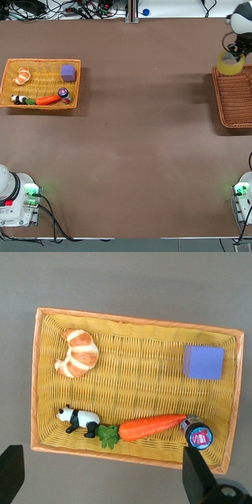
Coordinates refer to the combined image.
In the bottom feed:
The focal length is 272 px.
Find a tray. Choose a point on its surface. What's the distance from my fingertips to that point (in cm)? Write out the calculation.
Where the fingertips would meet: at (103, 462), depth: about 16.4 cm
Tray: at (36, 392), depth: about 53.0 cm
Forward = object depth - fingertip depth = 53.0 - 16.4 = 36.6 cm
Right of the fingertips: about -15.3 cm
Down from the fingertips: about 0.1 cm
Straight-line distance = sqrt(forward^2 + right^2 + down^2) = sqrt(36.6^2 + (-15.3)^2 + 0.1^2) = 39.7 cm
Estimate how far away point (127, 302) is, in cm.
56.6
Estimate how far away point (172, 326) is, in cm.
50.7
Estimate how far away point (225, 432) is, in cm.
52.6
